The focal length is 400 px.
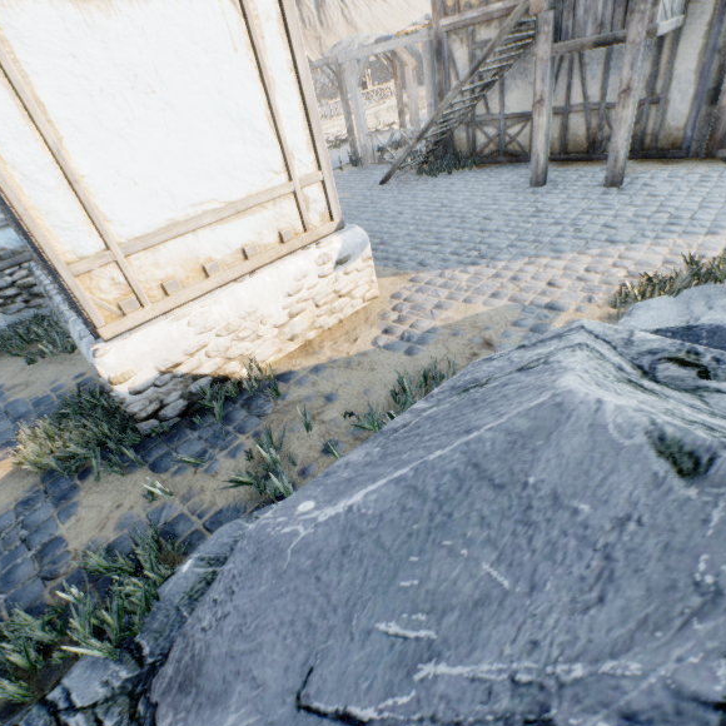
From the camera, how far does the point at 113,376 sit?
3.67 m

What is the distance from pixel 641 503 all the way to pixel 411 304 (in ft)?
14.0

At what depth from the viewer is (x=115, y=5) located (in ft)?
10.2

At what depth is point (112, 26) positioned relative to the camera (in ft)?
10.3

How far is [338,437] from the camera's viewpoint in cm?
358

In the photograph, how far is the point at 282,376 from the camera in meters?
4.52

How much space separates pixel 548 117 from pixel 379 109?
95.5ft

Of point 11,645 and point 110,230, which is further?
point 110,230

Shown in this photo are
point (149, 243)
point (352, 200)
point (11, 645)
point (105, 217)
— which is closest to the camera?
point (11, 645)

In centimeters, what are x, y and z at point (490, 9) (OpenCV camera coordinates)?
(271, -752, 866)

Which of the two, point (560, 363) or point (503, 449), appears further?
point (560, 363)

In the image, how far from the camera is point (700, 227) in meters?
5.43

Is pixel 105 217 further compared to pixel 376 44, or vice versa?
pixel 376 44

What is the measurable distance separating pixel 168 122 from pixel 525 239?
4.98m

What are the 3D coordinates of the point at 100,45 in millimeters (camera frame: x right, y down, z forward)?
(-1996, -2413, 3129)

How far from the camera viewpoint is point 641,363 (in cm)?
178

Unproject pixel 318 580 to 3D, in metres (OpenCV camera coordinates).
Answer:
(-0.17, 0.85, 1.55)

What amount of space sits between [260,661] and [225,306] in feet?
10.8

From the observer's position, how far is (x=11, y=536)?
3397 millimetres

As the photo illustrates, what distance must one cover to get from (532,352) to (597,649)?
1.23 metres

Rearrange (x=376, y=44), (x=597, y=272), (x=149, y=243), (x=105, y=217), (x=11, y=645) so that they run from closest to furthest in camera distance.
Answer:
(x=11, y=645) → (x=105, y=217) → (x=149, y=243) → (x=597, y=272) → (x=376, y=44)

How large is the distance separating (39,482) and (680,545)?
4.92 meters

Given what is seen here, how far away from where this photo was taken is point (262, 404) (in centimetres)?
417
